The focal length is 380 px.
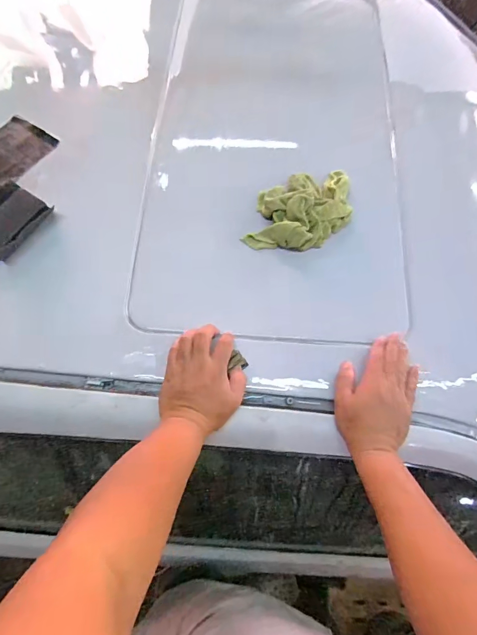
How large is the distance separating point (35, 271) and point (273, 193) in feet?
1.28

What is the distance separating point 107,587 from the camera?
229 millimetres

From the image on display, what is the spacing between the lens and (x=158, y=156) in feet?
2.16

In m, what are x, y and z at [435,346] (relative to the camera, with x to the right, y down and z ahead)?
(0.567, 0.084, 1.085)

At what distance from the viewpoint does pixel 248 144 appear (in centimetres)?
67.6

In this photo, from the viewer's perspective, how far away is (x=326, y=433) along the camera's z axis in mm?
537

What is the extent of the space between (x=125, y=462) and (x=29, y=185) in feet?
1.64

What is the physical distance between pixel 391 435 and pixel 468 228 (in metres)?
0.66

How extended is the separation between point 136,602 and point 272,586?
1.04 metres

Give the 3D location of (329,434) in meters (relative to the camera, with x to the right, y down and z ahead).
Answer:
(0.129, 0.167, 0.536)

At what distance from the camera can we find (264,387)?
0.54m

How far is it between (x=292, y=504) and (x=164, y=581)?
0.35 metres

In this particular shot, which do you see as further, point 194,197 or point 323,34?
point 323,34

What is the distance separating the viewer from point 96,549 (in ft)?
0.78

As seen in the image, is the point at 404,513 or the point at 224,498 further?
the point at 224,498

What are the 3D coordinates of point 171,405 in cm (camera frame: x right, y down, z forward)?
(-8.9, 11.6, 49.9)

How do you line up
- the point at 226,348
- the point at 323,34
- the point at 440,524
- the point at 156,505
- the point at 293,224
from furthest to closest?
1. the point at 323,34
2. the point at 293,224
3. the point at 226,348
4. the point at 440,524
5. the point at 156,505

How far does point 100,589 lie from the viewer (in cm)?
22.2

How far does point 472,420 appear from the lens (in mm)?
677

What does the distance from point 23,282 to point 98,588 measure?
48.3cm

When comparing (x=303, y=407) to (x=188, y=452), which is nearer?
(x=188, y=452)

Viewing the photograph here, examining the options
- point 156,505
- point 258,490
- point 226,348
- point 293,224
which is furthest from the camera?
point 258,490

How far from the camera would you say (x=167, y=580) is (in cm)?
77.6
